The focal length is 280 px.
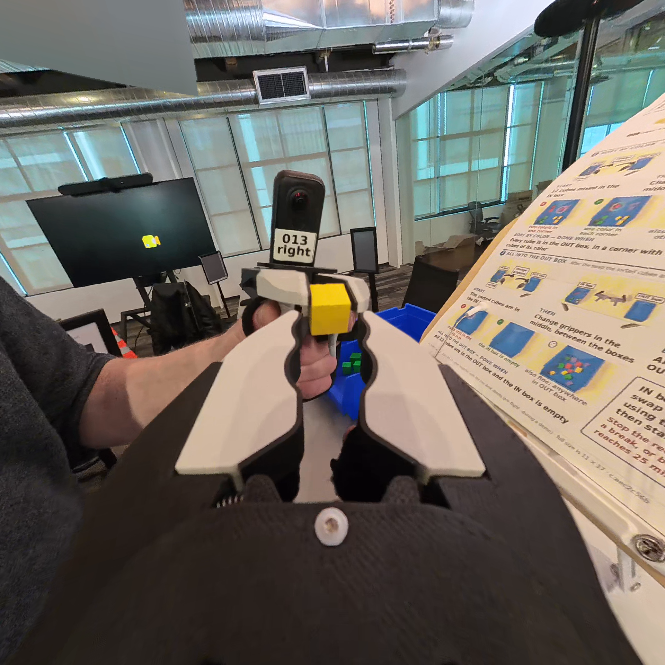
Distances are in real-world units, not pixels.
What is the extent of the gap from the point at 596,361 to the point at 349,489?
30.2 cm

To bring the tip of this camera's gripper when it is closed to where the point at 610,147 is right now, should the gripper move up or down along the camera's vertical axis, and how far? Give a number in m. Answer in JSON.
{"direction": "up", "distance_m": 0.193}

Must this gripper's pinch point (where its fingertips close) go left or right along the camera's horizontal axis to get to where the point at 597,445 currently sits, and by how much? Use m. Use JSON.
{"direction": "right", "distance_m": 0.178}

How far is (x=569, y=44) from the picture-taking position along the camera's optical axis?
3.620 meters

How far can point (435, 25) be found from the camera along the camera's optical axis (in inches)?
112.28

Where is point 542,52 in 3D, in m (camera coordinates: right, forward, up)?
(2.781, 3.699, 3.713)

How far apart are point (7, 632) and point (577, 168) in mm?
595

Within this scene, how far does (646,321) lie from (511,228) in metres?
0.184

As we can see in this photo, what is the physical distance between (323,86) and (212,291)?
3372 mm

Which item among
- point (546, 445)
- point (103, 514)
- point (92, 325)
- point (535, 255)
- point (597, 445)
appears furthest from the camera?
point (92, 325)

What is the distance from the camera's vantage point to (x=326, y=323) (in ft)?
0.483

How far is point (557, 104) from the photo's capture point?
15.211 feet

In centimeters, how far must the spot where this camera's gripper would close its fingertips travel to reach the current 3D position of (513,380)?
20.2

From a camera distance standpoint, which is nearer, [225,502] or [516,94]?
[225,502]

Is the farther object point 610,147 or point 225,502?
point 610,147

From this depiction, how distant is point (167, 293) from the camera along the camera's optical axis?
2.143 m

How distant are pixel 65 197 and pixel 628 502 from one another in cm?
438.8

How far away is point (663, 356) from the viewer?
184 mm

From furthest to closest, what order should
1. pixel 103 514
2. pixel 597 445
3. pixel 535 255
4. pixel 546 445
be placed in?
pixel 535 255
pixel 546 445
pixel 597 445
pixel 103 514

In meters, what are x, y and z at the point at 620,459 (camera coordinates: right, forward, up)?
(0.182, 0.176, -0.080)

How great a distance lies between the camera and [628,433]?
17.9 centimetres

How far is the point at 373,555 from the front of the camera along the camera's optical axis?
0.046 m

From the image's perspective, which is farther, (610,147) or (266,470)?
(610,147)

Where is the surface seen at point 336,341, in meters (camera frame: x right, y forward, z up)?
(0.003, 0.213, -0.007)

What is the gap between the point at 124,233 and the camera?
3224 mm

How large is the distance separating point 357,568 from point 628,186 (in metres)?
0.381

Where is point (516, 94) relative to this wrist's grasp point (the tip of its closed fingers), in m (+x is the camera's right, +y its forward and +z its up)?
(3.154, 4.636, 4.071)
